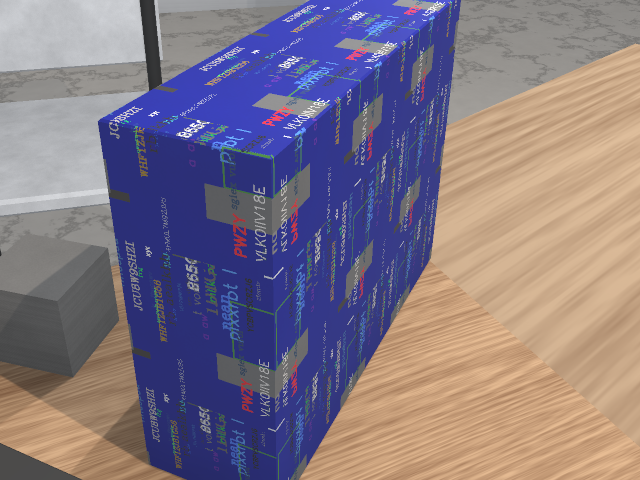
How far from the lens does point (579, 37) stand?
3.440 meters

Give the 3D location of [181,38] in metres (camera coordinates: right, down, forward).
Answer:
(-0.605, -0.880, 3.322)

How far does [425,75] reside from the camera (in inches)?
13.83

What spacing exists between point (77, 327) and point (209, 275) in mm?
142

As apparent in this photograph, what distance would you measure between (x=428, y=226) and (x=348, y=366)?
0.119 metres

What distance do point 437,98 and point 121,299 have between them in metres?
0.203

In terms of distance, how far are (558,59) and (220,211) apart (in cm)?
320.7

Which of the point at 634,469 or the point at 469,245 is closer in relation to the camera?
the point at 634,469

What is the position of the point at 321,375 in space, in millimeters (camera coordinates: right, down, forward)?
(1, 56, 313)

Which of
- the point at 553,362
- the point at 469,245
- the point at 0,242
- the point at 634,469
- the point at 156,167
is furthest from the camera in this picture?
the point at 0,242

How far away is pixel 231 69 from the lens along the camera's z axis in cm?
27.9

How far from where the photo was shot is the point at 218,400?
283mm

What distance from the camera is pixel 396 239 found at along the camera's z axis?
14.72 inches

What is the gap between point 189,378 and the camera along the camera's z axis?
28.4 centimetres

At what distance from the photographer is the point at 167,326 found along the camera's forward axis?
27.4 cm

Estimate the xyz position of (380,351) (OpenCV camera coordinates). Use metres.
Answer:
(0.031, 0.057, 0.390)

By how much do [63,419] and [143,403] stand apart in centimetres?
6.5

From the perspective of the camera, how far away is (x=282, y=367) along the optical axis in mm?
268

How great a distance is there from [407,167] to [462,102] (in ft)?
8.177

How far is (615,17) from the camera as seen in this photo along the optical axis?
12.208 feet

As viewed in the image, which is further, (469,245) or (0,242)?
(0,242)

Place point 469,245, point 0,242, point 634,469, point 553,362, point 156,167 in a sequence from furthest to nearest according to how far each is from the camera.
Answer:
point 0,242 > point 469,245 > point 553,362 > point 634,469 > point 156,167
